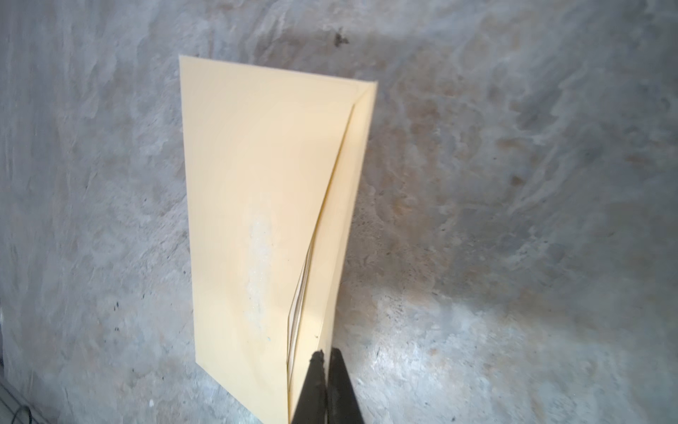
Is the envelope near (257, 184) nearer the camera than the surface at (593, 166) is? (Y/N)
N

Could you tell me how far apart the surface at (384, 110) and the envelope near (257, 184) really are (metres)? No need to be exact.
The distance of the surface at (384, 110) from the envelope near (257, 184) is about 0.10m.

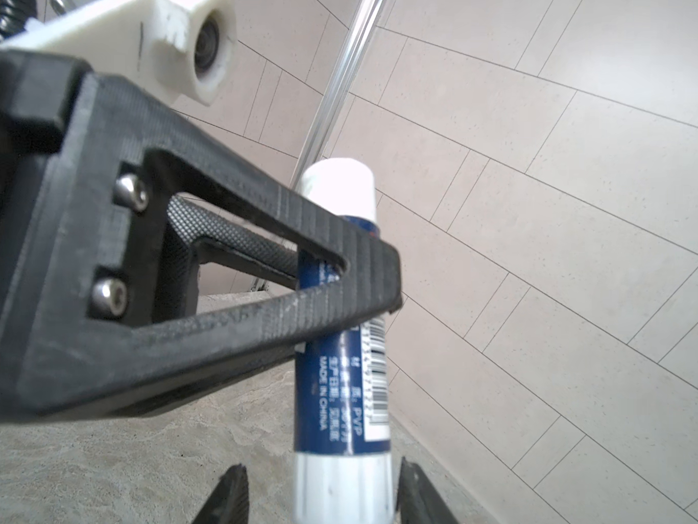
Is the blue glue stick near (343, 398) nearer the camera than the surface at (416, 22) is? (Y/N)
Y

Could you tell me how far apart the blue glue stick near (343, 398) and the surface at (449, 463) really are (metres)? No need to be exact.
The distance of the blue glue stick near (343, 398) from the surface at (449, 463) is about 0.66m.

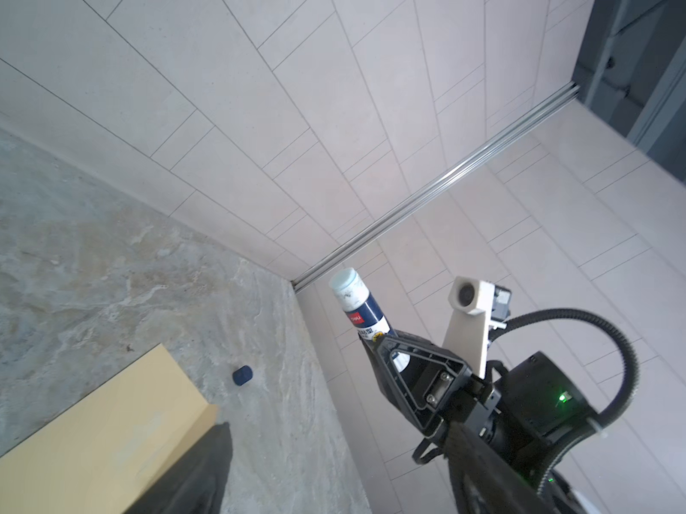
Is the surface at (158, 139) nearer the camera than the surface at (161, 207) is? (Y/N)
Y

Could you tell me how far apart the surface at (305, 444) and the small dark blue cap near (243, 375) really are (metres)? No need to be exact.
The distance of the surface at (305, 444) from the small dark blue cap near (243, 375) is about 0.20m.

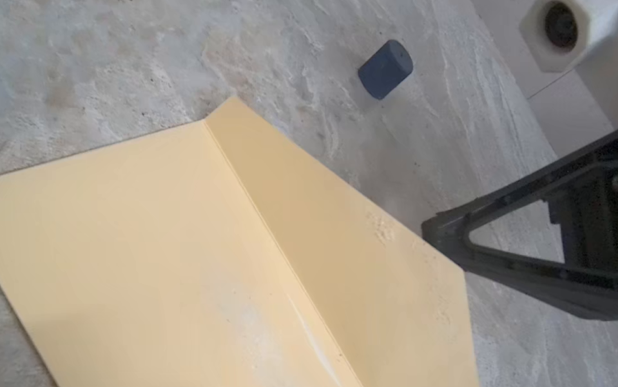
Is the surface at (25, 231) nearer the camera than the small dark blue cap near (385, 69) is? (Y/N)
Y

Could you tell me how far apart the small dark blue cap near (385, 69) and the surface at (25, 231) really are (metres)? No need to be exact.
The distance of the small dark blue cap near (385, 69) from the surface at (25, 231) is about 0.25m.

